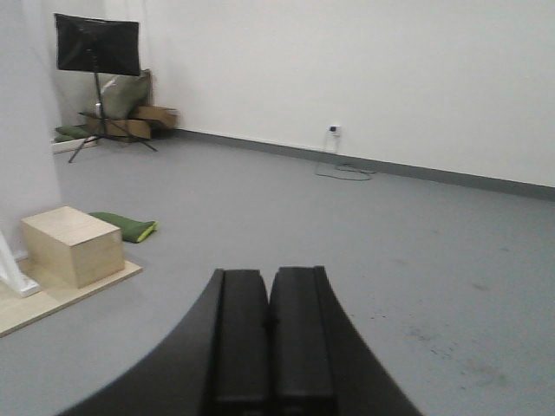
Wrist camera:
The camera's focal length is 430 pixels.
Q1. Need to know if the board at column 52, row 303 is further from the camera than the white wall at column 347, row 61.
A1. No.

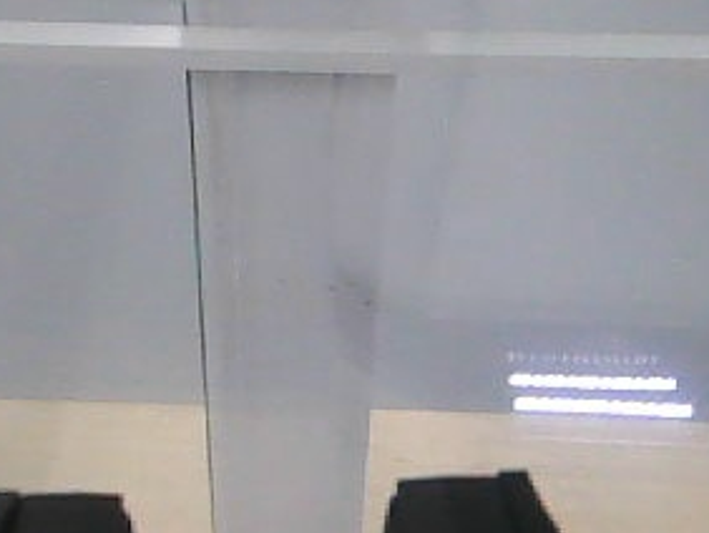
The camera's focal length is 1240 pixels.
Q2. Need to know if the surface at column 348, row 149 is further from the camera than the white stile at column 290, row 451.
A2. No.

